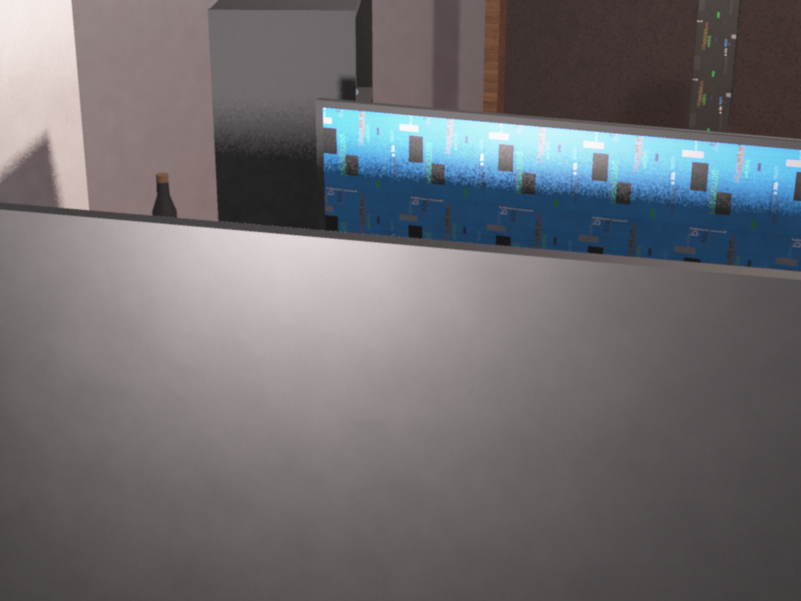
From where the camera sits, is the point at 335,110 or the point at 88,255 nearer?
the point at 88,255

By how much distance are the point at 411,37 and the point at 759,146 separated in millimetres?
4326

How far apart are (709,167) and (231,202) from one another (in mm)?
580

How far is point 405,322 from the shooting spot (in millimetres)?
1139

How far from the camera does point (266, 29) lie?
1.52m

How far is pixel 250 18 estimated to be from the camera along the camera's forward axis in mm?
1519

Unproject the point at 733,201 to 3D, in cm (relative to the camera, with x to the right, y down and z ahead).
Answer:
(33.3, -9.9, 132.6)

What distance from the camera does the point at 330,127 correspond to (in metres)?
1.46

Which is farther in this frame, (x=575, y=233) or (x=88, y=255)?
(x=575, y=233)

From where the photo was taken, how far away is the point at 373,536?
48.18 inches

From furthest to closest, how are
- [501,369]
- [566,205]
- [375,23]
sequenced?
[375,23]
[566,205]
[501,369]

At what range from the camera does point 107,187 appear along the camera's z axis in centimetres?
451.4

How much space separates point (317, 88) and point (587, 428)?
0.60 m

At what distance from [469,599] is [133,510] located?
0.34 metres

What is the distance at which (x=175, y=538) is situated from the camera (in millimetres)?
1284

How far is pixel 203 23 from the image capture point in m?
4.66

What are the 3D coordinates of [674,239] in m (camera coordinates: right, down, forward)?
(0.281, -0.063, 1.360)

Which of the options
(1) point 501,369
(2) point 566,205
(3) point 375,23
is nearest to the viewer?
(1) point 501,369

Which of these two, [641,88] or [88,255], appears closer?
[88,255]

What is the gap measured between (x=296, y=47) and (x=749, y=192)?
54.6 centimetres

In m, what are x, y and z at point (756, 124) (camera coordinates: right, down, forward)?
(1.396, -0.693, 5.207)

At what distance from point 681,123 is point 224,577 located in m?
4.46

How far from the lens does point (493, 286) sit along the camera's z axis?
1106 millimetres
